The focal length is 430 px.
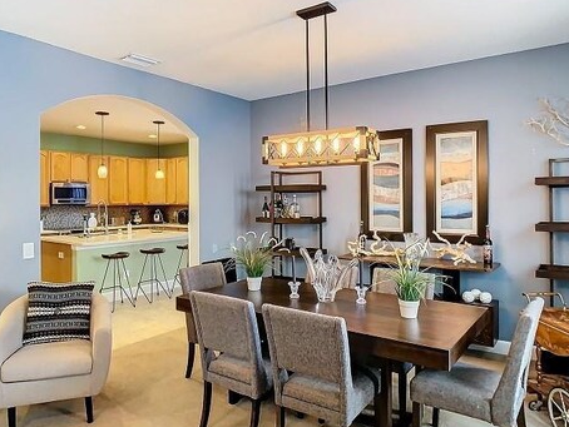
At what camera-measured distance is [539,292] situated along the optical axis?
3.93 meters

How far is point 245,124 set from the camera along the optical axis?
574 centimetres

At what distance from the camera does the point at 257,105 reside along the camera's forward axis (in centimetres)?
575

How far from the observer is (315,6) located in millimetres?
2936

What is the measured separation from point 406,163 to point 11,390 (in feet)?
12.8

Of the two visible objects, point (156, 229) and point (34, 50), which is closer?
point (34, 50)

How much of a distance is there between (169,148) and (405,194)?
245 inches

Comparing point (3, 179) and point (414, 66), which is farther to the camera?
point (414, 66)

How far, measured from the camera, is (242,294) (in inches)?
128

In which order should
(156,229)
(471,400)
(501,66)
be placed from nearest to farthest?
(471,400) → (501,66) → (156,229)

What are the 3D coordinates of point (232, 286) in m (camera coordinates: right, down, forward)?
(-0.44, 0.60, 3.61)

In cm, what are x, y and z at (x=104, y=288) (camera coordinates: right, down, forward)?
(-259, 108, 619)

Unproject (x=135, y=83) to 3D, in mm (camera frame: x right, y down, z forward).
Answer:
(-1510, -1326, 4312)

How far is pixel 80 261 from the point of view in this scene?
5.76 m

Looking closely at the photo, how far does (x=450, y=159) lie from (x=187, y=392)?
3254 mm

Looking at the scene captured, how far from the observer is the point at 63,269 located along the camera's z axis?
19.3 ft

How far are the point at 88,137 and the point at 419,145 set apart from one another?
638 centimetres

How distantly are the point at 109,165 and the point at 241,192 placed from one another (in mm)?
4010

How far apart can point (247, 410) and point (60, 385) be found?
1261mm

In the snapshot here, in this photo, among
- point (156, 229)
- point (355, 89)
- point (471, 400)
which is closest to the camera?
point (471, 400)

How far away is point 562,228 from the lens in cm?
358

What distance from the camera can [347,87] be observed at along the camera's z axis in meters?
4.98
